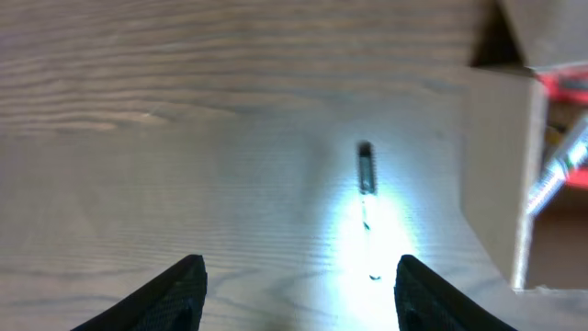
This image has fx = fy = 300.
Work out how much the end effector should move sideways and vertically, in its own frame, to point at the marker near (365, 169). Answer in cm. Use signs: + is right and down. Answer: (6.5, 5.4)
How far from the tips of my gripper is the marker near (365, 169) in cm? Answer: 19.8
